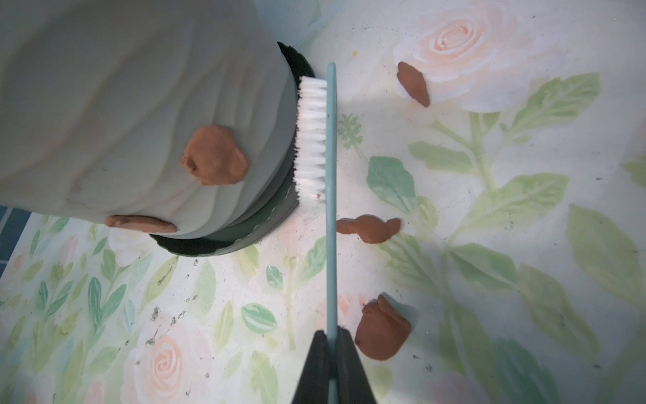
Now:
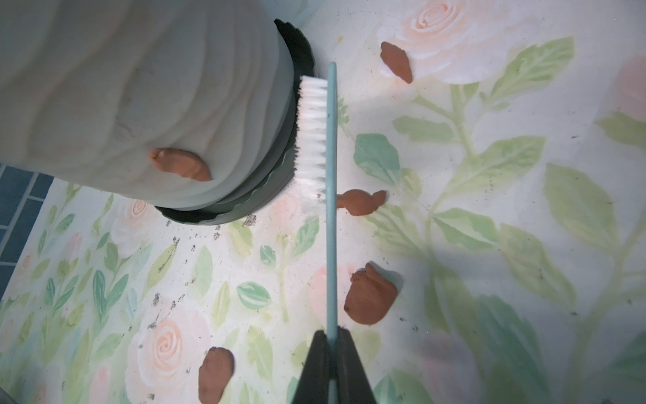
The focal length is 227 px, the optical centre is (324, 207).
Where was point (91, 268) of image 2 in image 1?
[86, 275]
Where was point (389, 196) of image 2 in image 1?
[404, 225]
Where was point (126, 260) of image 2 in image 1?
[124, 269]
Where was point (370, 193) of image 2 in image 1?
[384, 220]
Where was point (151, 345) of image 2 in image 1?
[149, 362]
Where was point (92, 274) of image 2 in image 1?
[88, 281]
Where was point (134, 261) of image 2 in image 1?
[133, 271]
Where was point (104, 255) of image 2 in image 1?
[101, 262]
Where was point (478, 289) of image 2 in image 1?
[496, 331]
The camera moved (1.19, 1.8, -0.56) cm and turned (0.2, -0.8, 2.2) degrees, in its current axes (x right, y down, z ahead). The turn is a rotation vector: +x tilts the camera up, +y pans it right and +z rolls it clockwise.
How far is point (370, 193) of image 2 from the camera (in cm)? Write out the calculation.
In image 1: (384, 220)
Lens distortion: small
Without the rotation = (384, 220) rotated by (-0.2, 0.8, -2.2) degrees = (388, 218)
Shift in y = 218 - 193 = 25 px
Pixels from centre = 218 - 207 = 11 px
Depth = (focal length * move down - pixels from centre * move ahead) / shift = (227 * 1.8 - 11 * (-0.56)) / 25 = (408.6 - (-6.16)) / 25 = 414.76 / 25 = 16.6 cm
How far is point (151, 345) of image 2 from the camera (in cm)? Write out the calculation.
In image 1: (149, 362)
Lens distortion: small, but non-square pixels can throw off triangulation
Estimated depth: about 22.1 cm
